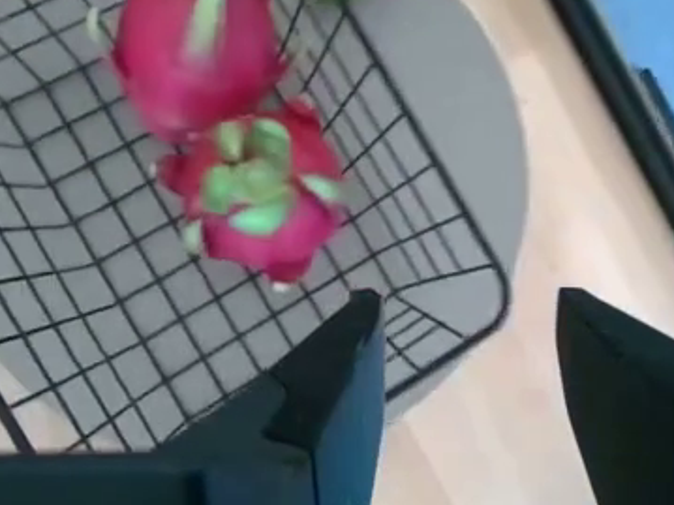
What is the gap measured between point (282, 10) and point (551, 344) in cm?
29.7

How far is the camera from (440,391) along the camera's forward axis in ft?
1.34

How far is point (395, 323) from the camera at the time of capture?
410 millimetres

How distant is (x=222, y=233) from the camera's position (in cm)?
30.1

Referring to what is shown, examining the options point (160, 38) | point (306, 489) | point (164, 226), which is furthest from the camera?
point (164, 226)

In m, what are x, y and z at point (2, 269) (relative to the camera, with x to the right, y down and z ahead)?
(-0.199, 0.009, 0.385)

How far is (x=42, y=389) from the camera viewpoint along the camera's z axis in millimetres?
380

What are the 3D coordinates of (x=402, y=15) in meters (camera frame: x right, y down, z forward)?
(0.047, -0.167, 0.419)

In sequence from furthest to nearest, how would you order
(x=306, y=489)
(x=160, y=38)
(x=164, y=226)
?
(x=164, y=226) → (x=160, y=38) → (x=306, y=489)

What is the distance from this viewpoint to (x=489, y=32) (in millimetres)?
426

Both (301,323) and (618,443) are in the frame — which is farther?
(301,323)

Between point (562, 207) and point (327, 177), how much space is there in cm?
21.5

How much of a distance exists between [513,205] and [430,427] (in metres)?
0.16

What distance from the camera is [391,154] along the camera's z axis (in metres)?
0.41

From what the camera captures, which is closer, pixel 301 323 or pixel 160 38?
pixel 160 38

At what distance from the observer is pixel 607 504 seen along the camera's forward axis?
0.272 ft

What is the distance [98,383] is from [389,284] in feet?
0.62

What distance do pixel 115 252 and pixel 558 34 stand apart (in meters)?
0.34

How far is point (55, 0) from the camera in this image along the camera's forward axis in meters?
0.40

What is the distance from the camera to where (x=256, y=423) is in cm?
6.4

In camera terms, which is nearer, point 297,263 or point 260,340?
point 297,263

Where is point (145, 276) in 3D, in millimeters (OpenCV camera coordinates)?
(-117, 15, 391)

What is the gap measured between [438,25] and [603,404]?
38.8 centimetres
